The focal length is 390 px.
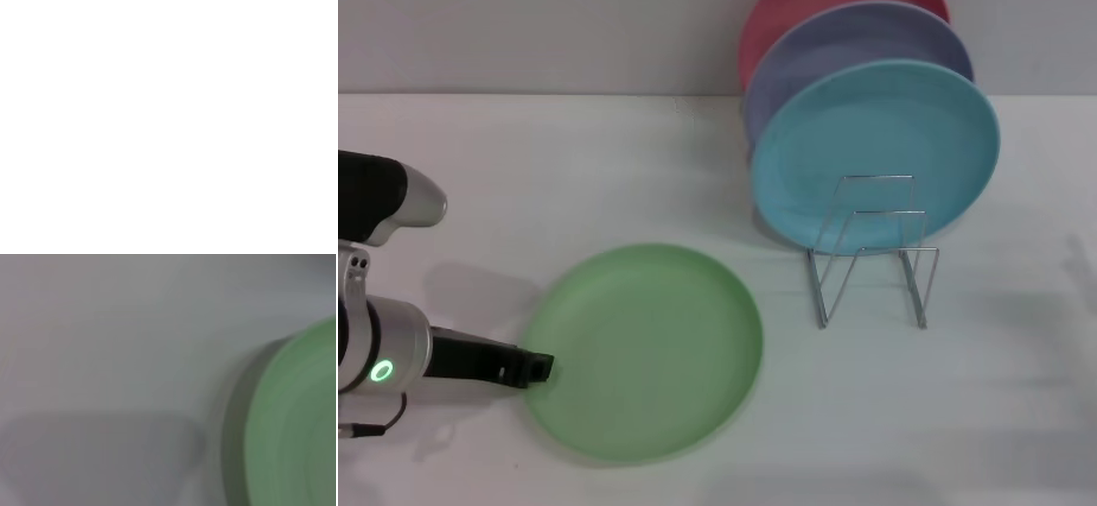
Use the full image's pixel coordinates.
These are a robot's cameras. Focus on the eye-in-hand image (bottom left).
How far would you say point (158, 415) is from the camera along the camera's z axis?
0.230 meters

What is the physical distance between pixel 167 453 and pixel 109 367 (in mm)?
60

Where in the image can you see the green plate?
[325,429]

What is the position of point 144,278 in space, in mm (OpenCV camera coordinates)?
(-16, -68, 263)

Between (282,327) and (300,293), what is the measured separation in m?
0.035

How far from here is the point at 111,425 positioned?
228mm

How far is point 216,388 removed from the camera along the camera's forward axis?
0.234 metres

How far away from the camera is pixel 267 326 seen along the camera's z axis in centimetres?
25.4

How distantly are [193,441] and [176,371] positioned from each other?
0.139ft

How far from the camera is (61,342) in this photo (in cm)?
23.3

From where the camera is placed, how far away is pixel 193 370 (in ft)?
0.774

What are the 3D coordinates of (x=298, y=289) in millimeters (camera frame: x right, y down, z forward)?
(91, -63, 274)

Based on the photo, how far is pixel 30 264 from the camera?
0.845 feet

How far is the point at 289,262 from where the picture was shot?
0.944 feet

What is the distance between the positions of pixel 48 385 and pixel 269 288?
160 millimetres
